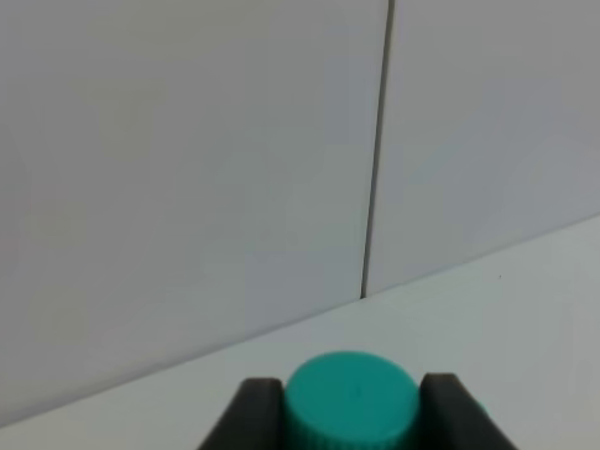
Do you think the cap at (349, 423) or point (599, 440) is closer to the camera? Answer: cap at (349, 423)
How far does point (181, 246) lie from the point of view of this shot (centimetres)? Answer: 43.8
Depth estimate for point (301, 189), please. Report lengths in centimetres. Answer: 46.7
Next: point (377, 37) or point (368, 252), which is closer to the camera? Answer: point (377, 37)
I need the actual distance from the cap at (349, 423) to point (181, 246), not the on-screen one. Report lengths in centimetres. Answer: 34.1
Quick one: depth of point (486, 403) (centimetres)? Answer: 45.4
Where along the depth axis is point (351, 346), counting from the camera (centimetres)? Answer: 49.7
